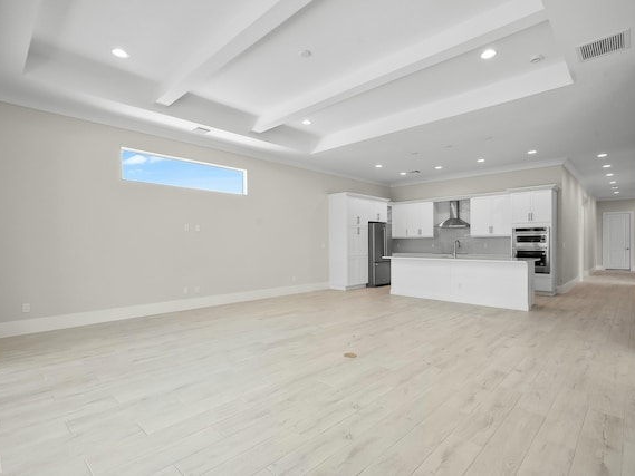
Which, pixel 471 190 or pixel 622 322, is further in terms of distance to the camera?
pixel 471 190

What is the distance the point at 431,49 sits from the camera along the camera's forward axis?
3306 millimetres

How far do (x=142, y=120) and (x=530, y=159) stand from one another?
25.5 feet

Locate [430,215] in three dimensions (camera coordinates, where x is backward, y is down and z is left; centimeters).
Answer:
(-907, -62, -315)

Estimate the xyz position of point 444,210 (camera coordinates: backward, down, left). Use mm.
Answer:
(-9169, -787, -3597)

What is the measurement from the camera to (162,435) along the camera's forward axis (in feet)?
6.56

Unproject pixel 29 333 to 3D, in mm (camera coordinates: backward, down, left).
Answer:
(-4326, 1240, 3714)

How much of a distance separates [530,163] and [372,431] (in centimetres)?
778

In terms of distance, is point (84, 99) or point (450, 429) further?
point (84, 99)

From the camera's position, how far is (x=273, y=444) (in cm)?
188

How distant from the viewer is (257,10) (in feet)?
9.21

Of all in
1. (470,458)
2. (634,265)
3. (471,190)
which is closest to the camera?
(470,458)

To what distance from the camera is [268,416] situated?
86.2 inches

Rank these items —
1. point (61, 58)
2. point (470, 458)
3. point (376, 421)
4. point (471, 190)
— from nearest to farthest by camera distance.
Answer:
1. point (470, 458)
2. point (376, 421)
3. point (61, 58)
4. point (471, 190)

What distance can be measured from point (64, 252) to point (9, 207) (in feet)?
2.62

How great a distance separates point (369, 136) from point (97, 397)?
5.15 m

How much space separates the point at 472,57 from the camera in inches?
144

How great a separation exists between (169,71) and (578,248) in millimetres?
11083

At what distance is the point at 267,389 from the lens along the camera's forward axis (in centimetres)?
260

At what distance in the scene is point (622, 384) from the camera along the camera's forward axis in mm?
2623

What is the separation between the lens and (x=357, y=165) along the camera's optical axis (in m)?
7.90

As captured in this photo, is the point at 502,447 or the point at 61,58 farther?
the point at 61,58

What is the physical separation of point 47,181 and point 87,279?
1433mm
